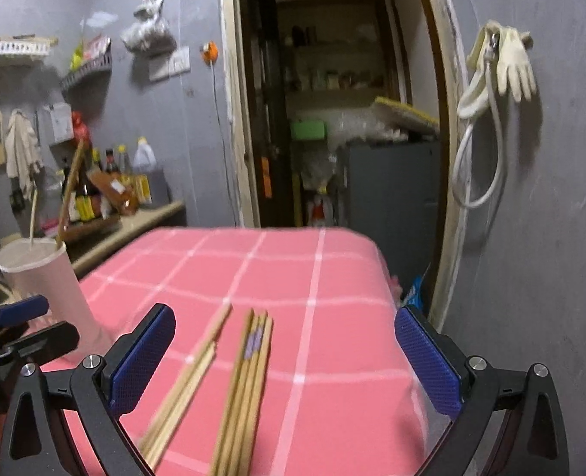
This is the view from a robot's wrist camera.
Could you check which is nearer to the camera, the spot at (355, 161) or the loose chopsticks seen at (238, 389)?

The loose chopsticks seen at (238, 389) is in front.

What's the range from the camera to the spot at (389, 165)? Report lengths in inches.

Approximately 42.7 in.

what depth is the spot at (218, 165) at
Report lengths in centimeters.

Depth: 82.2 cm.

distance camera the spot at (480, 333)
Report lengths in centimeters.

That's 71.2 cm.

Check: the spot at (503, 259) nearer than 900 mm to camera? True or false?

true

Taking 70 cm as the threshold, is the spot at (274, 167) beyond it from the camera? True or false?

true

